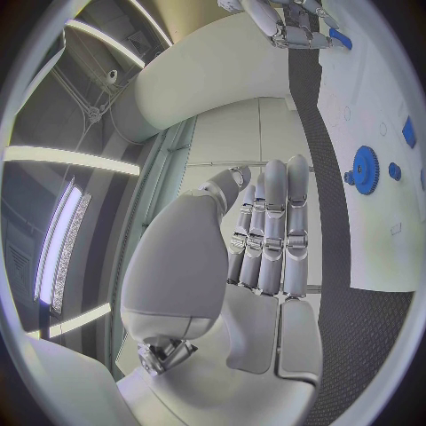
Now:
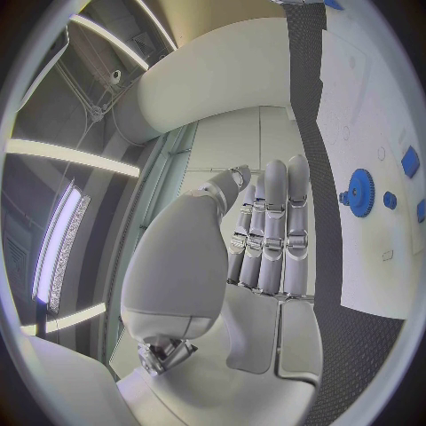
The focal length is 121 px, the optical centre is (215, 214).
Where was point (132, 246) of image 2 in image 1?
[135, 244]
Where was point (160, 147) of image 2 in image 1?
[159, 145]
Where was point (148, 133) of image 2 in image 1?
[147, 131]
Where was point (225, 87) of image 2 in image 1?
[223, 80]
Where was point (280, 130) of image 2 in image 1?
[280, 121]
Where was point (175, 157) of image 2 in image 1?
[175, 153]
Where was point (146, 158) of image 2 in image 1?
[146, 156]
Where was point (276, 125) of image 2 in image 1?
[276, 116]
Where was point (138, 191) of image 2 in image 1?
[138, 189]
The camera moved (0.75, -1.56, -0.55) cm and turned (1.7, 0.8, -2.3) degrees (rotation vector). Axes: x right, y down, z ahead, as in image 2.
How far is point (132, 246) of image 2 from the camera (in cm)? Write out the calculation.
In image 1: (135, 244)
Lens distortion: too large to triangulate
Estimated depth ≈ 132.9 cm
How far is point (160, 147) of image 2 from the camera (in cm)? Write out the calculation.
In image 1: (159, 145)
Lens distortion: too large to triangulate
Estimated depth ≈ 187.1 cm
